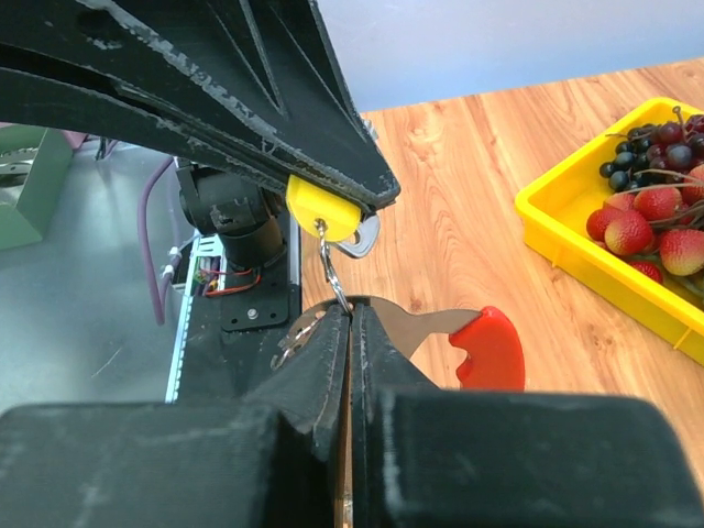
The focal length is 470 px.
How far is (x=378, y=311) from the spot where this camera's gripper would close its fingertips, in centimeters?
1.5

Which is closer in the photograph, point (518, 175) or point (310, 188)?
point (310, 188)

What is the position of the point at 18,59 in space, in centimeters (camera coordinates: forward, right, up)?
(10.2, -7.3, 4.5)

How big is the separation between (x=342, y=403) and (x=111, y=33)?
8.9cm

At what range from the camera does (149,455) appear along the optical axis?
3.2cm

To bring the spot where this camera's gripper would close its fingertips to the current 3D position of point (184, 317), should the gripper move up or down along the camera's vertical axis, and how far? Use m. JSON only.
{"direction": "down", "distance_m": 0.039}

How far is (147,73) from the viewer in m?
0.106

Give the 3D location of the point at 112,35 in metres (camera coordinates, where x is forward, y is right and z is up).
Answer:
(0.099, -0.051, 0.048)

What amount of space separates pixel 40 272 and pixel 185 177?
0.298 metres

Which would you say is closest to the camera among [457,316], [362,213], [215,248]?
[362,213]

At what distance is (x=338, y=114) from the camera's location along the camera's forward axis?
0.134m

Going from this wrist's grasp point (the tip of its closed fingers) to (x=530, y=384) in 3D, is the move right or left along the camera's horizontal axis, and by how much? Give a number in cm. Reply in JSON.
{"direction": "right", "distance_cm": 16.2}

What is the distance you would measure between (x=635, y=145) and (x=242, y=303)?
456 millimetres

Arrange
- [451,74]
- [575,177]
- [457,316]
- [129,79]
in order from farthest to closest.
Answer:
1. [451,74]
2. [575,177]
3. [457,316]
4. [129,79]

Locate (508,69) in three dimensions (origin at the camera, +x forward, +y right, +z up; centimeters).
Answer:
(70.8, 23.7, 29.3)

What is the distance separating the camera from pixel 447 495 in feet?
0.099

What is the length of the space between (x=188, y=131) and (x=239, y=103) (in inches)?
0.66

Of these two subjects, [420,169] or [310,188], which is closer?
[310,188]

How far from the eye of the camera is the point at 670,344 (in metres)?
0.414

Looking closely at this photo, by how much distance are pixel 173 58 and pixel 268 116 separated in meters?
0.025

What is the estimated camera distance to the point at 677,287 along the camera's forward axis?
43.5cm

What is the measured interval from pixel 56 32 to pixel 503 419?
0.367 feet

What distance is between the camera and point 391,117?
68.1cm

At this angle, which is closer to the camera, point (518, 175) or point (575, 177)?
point (575, 177)

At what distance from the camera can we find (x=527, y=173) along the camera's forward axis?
22.50 inches

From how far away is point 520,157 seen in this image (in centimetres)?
59.0

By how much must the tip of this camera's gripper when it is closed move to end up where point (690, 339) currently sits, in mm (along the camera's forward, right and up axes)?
(235, 284, -45)
